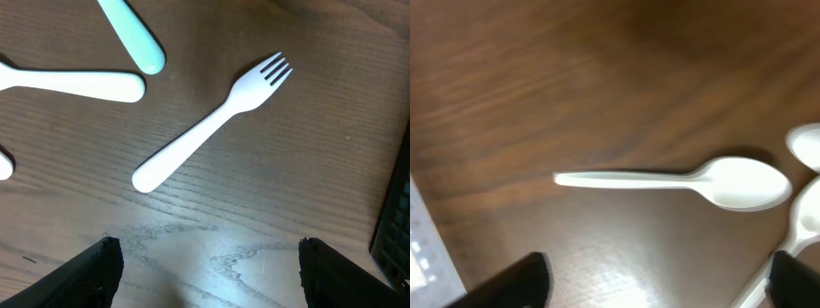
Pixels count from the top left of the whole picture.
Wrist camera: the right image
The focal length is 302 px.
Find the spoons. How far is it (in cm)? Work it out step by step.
Location: (744, 182)
Edges: (557, 184), (791, 184)
Span in pixels = 791 − 557 = 234 px
Physical span ≈ 17.7 cm
Distance = focal length × physical span / span in pixels = 302 × 17.7 / 234 = 22.8 cm
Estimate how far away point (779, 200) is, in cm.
23.3
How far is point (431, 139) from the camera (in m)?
0.222
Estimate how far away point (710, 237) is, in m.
0.236
